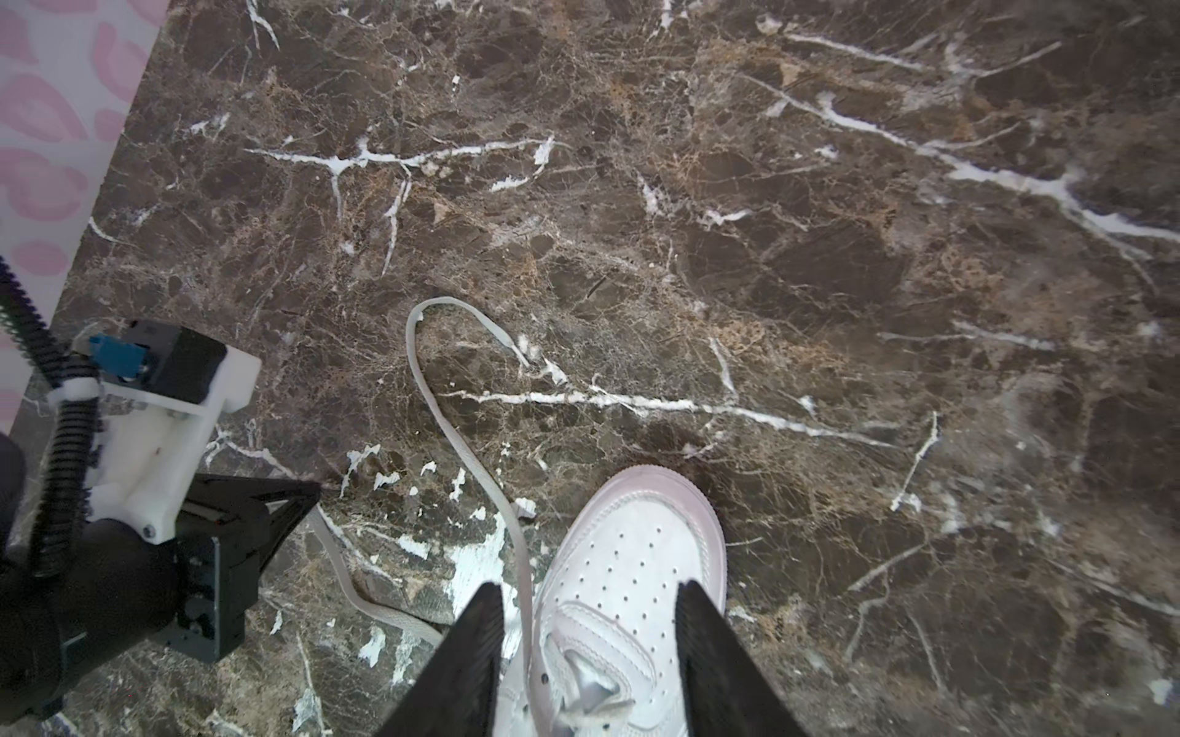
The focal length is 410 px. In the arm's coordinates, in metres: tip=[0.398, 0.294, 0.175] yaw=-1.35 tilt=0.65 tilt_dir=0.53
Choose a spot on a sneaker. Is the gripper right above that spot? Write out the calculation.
Sneaker: pixel (645, 541)
Spot straight below the gripper: (634, 515)
Gap right in the picture ≈ 0.006 m
Gap up in the picture ≈ -0.011 m
Picture right, in the arm's axes = (cos(yaw), sin(yaw)) = (cos(-1.35), sin(-1.35)) = (0.219, -0.976)
Picture up, in the arm's axes = (-sin(yaw), cos(yaw)) = (0.976, 0.219)
Move = gap right × picture right + gap up × picture up = 0.006 × (0.219, -0.976) + (-0.011) × (0.976, 0.219) = (-0.009, -0.008) m
Target = tip + move = (0.398, 0.294) + (-0.009, -0.008) = (0.389, 0.286) m
Length of the move = √((-0.009)² + (-0.008)²) = 0.012 m
Lined up (within 0.02 m)? 0.012 < 0.02, so yes
